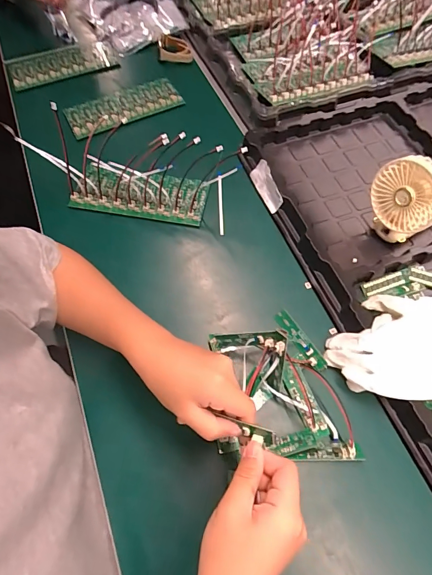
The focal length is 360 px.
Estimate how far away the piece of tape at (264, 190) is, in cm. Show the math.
Edge pixels: (256, 165), (276, 211)
Physical size ≈ 7.3 cm
Size in pixels = sqrt((276 - 256)^2 + (211 - 165)^2) = 50 px
Depth = focal length * physical size / size in pixels = 360 * 7.3 / 50 = 52.6 cm
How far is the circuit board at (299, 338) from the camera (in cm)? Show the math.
Edge pixels: (275, 315), (321, 371)
Physical size ≈ 8.6 cm
Size in pixels = sqrt((321 - 275)^2 + (371 - 315)^2) = 72 px
Depth = focal length * physical size / size in pixels = 360 * 8.6 / 72 = 43.0 cm
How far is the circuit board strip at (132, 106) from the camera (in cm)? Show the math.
Edge pixels: (69, 126), (176, 89)
Physical size ≈ 19.6 cm
Size in pixels = sqrt((176 - 69)^2 + (126 - 89)^2) = 113 px
Depth = focal length * physical size / size in pixels = 360 * 19.6 / 113 = 62.4 cm
